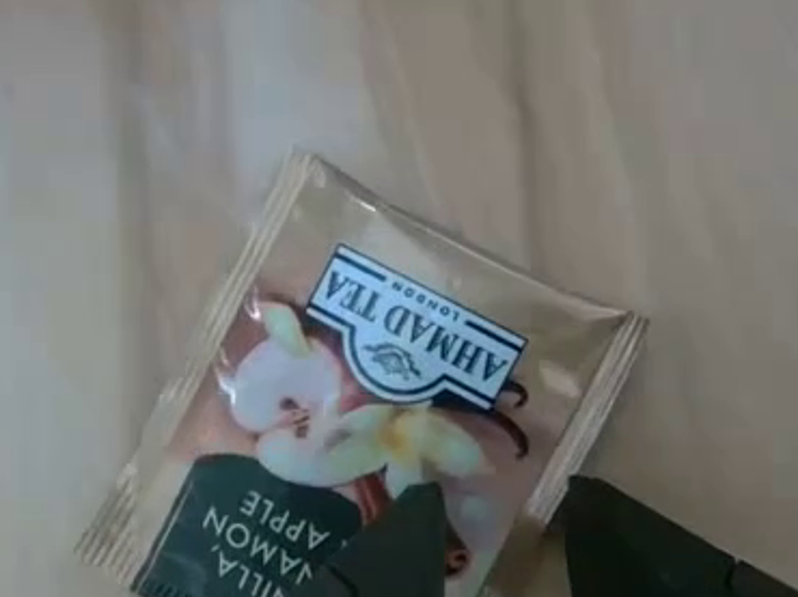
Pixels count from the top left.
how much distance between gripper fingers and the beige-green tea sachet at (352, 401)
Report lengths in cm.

2.7 centimeters

